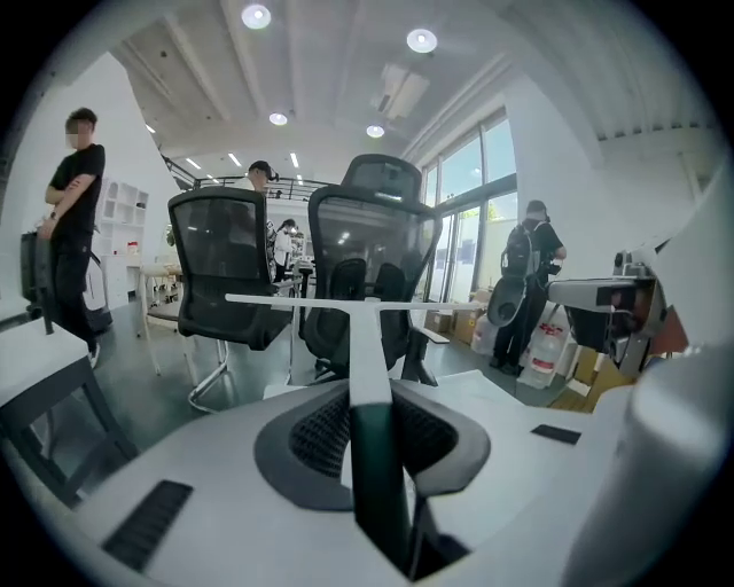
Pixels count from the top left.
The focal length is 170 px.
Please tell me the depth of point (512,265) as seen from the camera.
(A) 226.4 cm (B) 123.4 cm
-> (B)
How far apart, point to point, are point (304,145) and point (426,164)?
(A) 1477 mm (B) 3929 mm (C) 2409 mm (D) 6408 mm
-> (B)
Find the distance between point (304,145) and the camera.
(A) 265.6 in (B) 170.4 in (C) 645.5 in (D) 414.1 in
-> (B)
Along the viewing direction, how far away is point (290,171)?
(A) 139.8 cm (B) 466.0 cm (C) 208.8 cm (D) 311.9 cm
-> (B)
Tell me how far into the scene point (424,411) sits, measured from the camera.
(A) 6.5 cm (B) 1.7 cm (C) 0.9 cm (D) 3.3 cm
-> (A)
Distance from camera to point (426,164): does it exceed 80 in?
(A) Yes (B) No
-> (A)
